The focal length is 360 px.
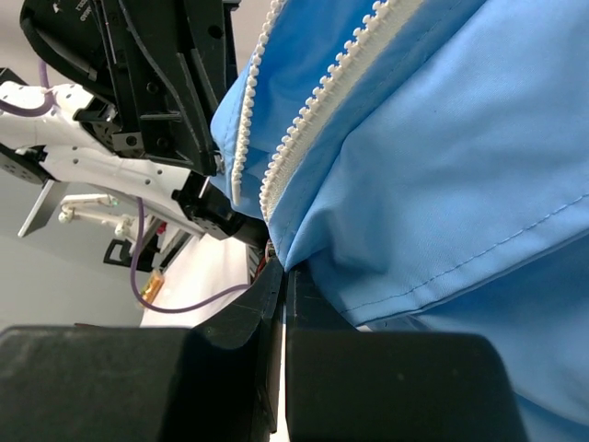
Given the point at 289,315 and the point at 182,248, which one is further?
the point at 182,248

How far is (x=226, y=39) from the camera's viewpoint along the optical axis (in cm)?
19.9

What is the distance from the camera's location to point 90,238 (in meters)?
2.424

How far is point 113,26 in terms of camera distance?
195 mm

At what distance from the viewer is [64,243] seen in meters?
2.354

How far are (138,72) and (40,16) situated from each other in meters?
0.101

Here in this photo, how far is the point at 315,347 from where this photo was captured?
0.033m

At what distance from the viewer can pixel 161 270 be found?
1.046 meters

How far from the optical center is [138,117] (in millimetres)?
203

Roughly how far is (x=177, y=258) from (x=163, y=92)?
827 millimetres

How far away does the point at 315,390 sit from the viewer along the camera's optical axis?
0.099ft

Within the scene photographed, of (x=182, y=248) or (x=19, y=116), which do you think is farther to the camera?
(x=182, y=248)

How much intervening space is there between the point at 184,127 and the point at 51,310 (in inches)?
103.36

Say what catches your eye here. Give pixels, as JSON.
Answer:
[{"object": "white toothed zipper strip", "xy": [317, 119]}]

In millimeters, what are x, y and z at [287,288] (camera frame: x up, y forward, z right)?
(-21, 107, -4)

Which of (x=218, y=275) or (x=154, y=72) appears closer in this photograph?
(x=154, y=72)

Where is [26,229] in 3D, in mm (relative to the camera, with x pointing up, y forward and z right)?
(-29, 913, -707)
